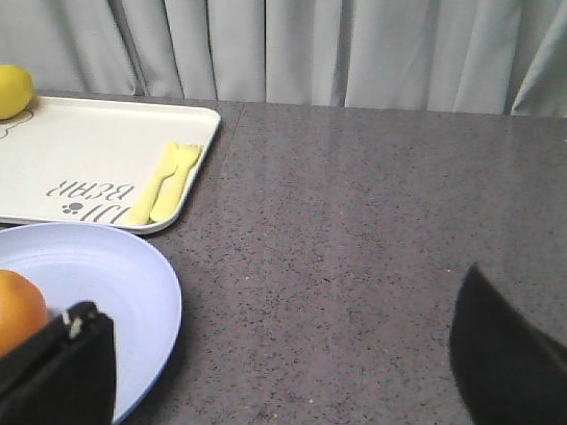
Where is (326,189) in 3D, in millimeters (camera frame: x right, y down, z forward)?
(46, -25, 550)

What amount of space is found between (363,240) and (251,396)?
7.55 inches

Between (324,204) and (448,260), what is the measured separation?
0.132 meters

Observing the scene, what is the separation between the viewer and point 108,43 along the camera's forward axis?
0.686 m

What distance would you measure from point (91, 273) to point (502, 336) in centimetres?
38.7

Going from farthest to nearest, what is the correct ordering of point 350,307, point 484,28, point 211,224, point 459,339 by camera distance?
point 484,28
point 211,224
point 350,307
point 459,339

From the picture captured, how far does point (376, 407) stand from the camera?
0.341 meters

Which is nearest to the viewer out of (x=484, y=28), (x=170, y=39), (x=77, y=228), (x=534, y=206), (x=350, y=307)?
(x=350, y=307)

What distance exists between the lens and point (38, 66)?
72.6cm

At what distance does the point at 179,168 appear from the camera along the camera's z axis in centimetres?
55.7

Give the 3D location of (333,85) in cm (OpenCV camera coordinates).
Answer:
(6.9, -17.7, 71.4)

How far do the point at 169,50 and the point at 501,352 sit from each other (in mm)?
681

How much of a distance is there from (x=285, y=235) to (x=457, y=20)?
377 millimetres

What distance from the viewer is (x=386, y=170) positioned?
586 millimetres

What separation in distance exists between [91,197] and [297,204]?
0.210 metres

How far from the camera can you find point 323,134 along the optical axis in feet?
2.143

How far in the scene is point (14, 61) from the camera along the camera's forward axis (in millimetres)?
725

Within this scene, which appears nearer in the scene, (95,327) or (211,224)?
(95,327)

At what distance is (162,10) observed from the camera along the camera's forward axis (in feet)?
2.189

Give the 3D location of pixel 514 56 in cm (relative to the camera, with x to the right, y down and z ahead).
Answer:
(29.9, -20.3, 67.4)

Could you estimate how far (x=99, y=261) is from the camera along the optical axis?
16.95 inches

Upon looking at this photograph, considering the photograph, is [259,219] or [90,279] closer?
[90,279]
